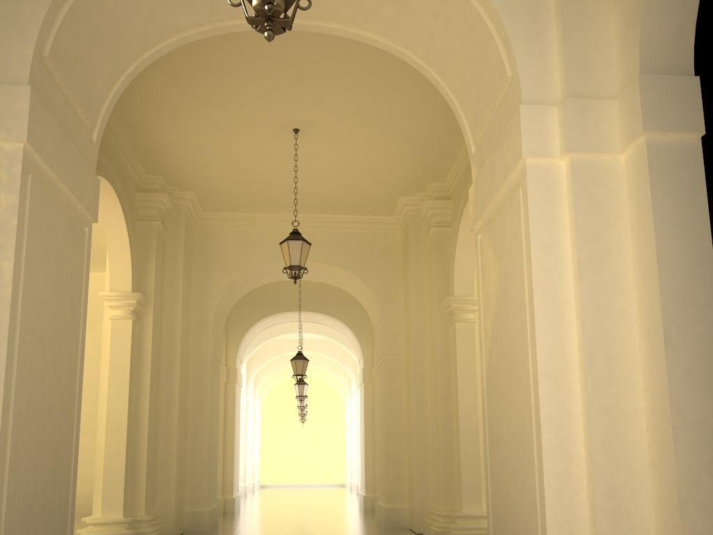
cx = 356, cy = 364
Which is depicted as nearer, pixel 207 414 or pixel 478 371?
pixel 478 371

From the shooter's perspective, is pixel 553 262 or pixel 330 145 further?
pixel 330 145

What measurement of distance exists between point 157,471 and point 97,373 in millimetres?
6921

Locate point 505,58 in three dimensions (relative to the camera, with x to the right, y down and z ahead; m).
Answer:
(1.19, -2.45, 4.89)

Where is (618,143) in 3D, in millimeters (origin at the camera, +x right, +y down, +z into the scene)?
(1928, -1629, 4483)

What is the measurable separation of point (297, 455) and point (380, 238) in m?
27.1

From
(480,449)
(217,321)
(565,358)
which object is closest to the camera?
(565,358)

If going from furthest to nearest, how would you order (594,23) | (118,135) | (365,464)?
1. (365,464)
2. (118,135)
3. (594,23)

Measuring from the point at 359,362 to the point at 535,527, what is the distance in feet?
47.6

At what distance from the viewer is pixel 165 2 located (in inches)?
213

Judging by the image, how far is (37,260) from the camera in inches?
177

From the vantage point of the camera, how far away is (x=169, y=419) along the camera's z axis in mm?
11379

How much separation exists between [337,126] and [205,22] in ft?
13.2

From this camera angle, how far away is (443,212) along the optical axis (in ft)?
37.9

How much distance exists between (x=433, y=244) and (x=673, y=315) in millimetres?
7923

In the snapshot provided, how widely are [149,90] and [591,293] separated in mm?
7185

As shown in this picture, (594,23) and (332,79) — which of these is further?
(332,79)

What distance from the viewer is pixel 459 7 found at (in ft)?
16.7

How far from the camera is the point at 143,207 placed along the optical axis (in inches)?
439

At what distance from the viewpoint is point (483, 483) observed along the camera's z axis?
10895 millimetres

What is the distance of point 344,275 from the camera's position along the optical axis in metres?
13.5

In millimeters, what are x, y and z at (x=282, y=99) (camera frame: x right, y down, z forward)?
(-1084, -3880, 8913)

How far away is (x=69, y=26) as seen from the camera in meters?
4.74
